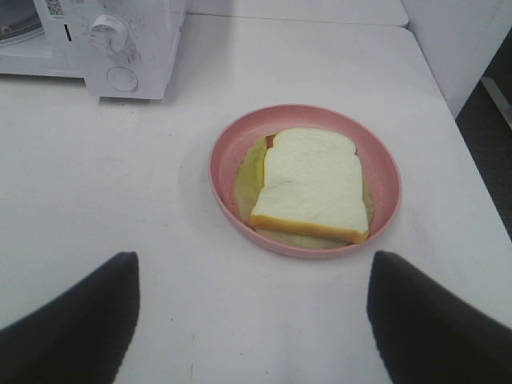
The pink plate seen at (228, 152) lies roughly 35 cm from the fingertips.
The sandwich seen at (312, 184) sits 39 cm from the camera.
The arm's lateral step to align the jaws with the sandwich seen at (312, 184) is 6 cm to the right.
